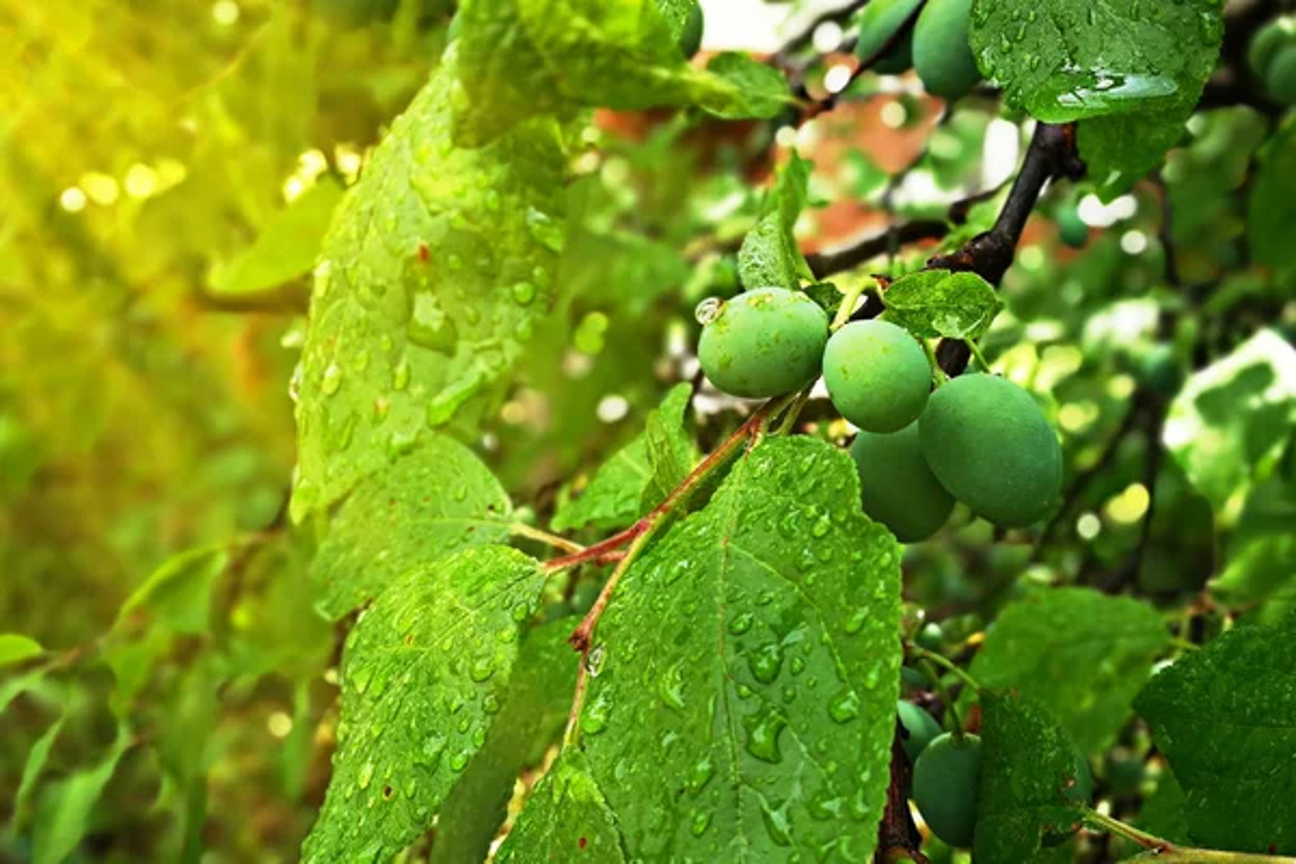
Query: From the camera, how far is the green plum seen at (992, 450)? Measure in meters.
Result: 0.32 m.
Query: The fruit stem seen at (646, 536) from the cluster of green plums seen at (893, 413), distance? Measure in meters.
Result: 0.05 m.
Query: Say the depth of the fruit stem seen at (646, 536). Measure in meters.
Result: 0.30 m.
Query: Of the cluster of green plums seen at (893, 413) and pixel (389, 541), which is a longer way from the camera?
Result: Pixel (389, 541).
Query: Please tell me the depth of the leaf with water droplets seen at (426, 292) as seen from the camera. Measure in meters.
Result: 0.33 m.
